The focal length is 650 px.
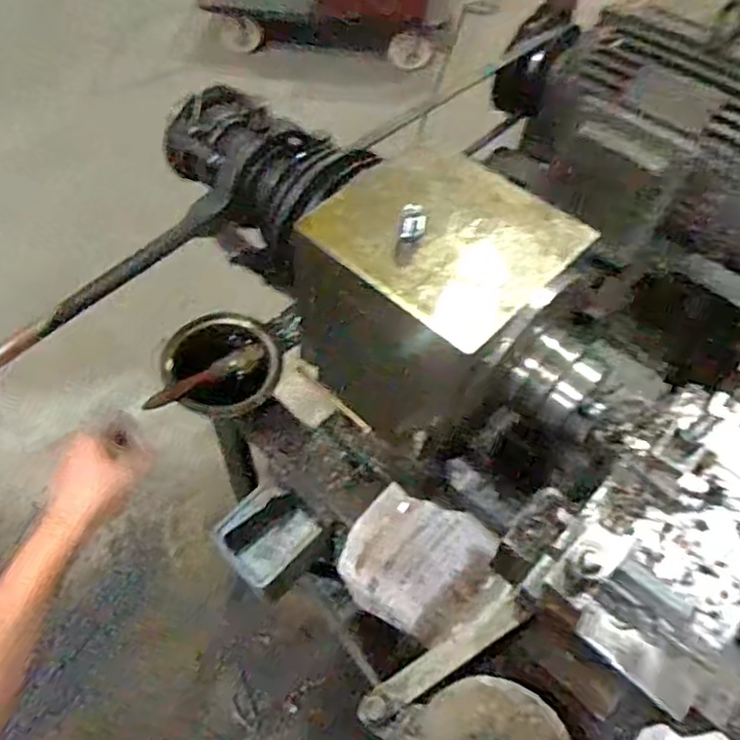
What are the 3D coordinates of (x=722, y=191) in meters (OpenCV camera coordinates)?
(0.327, -0.169, 0.643)

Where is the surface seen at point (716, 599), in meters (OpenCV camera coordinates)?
(0.225, 0.149, 0.464)

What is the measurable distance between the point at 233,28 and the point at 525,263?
99.18 inches

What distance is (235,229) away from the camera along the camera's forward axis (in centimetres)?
61.7

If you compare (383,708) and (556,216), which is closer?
(383,708)

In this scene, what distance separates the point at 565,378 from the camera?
19.40 inches

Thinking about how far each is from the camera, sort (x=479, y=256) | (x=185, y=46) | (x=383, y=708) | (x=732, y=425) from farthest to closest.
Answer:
(x=185, y=46) > (x=732, y=425) > (x=479, y=256) > (x=383, y=708)

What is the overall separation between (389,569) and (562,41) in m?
0.61

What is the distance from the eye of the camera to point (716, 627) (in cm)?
45.4

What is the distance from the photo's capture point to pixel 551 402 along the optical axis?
19.57 inches

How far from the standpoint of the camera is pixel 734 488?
0.51 m

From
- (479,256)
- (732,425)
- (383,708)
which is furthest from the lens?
(732,425)

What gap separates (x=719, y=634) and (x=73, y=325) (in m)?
0.55

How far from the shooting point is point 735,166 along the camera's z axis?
630 mm

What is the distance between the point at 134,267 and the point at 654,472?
467 millimetres

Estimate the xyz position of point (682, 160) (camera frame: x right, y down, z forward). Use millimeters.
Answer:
(284, -195, 627)

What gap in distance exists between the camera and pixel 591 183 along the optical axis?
66.9 cm

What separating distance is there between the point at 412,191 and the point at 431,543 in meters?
0.34

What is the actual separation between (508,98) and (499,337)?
1.539 ft

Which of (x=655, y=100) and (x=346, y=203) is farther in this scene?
(x=655, y=100)

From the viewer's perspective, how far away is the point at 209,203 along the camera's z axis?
1.958ft

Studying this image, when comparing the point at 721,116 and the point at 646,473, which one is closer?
the point at 646,473

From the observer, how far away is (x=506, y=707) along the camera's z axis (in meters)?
0.45
